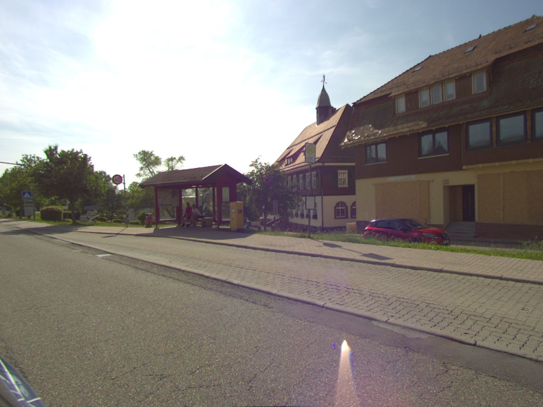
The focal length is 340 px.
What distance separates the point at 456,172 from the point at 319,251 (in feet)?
51.7

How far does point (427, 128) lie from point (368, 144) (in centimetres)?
562

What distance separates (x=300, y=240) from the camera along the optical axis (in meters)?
11.4

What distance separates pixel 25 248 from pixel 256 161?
27.4 meters

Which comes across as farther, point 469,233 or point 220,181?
point 469,233

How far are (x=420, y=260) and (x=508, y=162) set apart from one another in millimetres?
14379

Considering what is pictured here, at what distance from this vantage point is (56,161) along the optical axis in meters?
27.6

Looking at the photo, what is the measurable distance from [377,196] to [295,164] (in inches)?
870

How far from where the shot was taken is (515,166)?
1809 cm

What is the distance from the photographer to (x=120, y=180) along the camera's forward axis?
20596 millimetres

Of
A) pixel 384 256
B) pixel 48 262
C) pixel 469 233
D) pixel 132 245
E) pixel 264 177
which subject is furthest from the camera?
pixel 264 177

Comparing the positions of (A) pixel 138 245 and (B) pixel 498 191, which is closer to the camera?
(A) pixel 138 245

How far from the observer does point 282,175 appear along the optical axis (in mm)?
35793

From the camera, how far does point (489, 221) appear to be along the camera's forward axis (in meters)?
19.2

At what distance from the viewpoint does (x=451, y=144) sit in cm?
2091

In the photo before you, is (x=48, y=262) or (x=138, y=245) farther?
(x=138, y=245)

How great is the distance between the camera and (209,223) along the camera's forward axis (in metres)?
18.8

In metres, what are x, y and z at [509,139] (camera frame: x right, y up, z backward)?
(12.65, 3.32, -17.87)

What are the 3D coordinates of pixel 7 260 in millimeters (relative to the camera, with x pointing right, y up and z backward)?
(-7233, -1537, -9370)

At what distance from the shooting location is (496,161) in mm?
18344

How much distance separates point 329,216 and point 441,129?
18766 millimetres

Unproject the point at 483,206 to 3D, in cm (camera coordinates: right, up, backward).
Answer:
(1228, -17, -1946)

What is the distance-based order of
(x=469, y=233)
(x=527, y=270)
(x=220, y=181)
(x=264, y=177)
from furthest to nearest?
(x=264, y=177) > (x=469, y=233) > (x=220, y=181) > (x=527, y=270)
